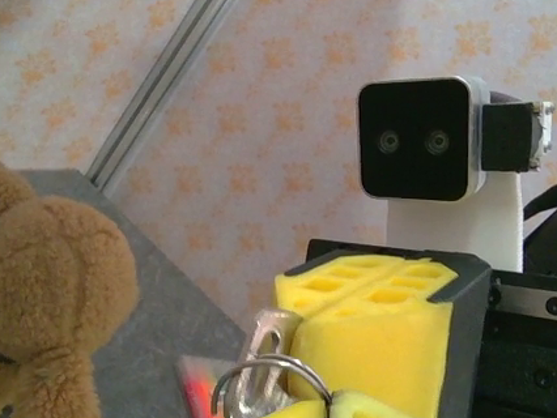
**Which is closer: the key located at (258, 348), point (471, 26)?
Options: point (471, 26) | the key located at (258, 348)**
the key located at (258, 348)

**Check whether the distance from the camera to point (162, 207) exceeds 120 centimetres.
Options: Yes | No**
No

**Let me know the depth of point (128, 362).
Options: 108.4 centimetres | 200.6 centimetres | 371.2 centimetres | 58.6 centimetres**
58.6 centimetres

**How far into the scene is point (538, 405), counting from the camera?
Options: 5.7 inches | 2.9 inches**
5.7 inches

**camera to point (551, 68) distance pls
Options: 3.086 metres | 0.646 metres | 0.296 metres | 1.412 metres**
0.646 metres

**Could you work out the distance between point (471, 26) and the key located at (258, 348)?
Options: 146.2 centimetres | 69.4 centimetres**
69.4 centimetres

